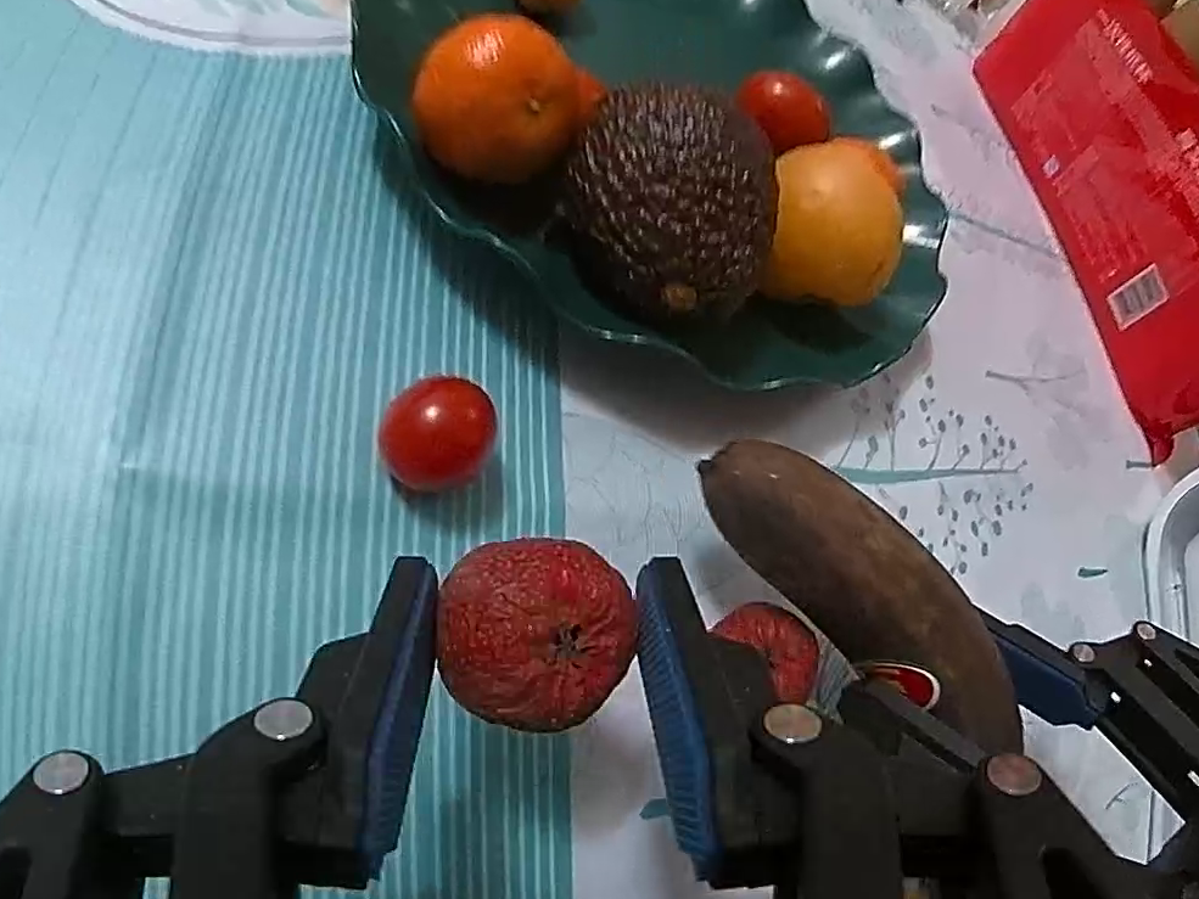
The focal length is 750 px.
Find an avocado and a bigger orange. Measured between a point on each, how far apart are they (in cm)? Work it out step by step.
Avocado: at (667, 196), depth ≈ 17.7 cm
Bigger orange: at (499, 82), depth ≈ 17.8 cm
Gap in the image plane ≈ 5.1 cm
Depth gap = 17.8 - 17.7 = 0.1 cm
Distance = sqrt(gap in the image plane^2 + depth gap^2) = sqrt(5.1^2 + 0.1^2) = 5.1 cm
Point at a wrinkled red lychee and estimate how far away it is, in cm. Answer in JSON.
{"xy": [539, 619], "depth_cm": 11.0}
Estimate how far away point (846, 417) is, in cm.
24.2
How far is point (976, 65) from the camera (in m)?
0.418
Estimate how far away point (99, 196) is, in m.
0.181
